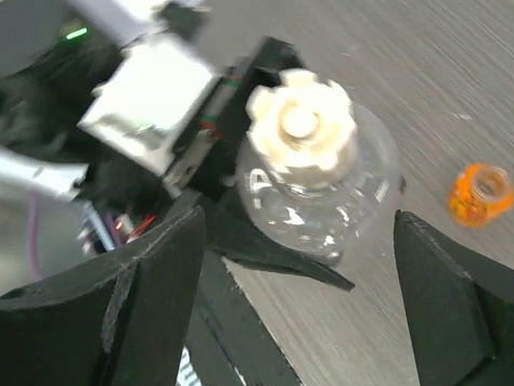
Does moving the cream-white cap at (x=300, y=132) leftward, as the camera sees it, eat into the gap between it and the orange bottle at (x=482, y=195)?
no
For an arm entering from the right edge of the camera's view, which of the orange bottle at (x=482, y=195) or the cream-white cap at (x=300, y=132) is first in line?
the orange bottle
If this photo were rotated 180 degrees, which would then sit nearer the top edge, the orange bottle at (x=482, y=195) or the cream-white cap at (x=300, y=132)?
the orange bottle
